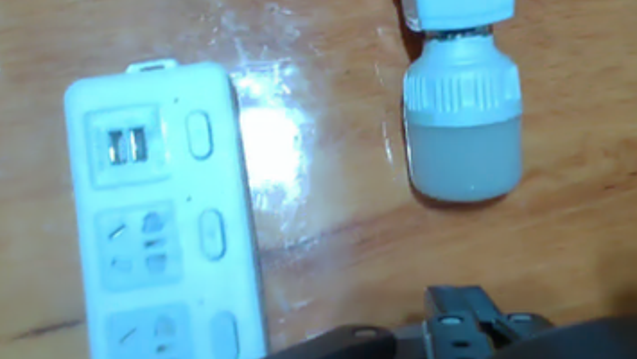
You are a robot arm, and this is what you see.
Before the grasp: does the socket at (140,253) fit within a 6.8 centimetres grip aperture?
yes
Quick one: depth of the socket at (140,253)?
335 millimetres
